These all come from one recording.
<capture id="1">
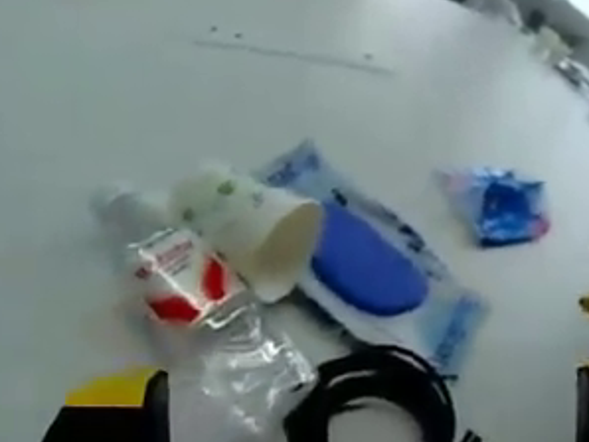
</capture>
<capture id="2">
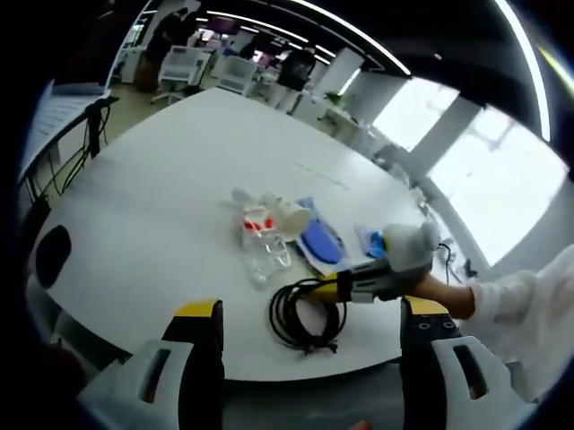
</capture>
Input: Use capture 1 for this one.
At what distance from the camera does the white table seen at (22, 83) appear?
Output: ~32.7 cm
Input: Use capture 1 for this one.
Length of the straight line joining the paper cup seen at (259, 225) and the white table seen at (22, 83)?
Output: ~29.7 cm
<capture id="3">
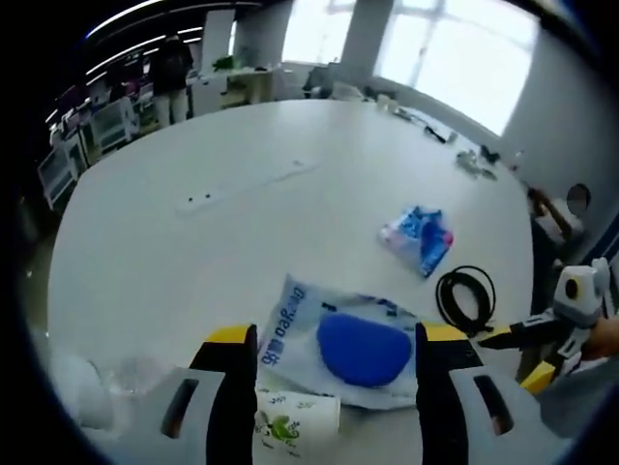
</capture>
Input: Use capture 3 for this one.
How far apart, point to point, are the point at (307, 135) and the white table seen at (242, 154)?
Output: ~21.0 cm
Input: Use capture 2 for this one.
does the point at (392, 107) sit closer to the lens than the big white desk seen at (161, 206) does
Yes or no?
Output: No
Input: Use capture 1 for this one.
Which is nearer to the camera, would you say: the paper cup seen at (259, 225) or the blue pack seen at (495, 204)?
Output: The paper cup
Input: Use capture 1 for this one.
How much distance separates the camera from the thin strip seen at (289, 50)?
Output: ~51.8 cm
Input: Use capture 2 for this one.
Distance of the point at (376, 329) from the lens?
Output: ~31.7 cm
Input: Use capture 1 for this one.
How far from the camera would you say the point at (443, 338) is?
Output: ~28.4 cm
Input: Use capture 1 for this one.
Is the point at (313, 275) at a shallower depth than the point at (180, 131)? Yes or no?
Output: Yes
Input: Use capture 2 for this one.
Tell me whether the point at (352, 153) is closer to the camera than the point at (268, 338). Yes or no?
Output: No
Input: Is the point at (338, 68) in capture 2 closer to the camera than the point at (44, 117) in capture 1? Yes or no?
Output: No
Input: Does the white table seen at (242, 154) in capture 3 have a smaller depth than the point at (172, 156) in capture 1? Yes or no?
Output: No
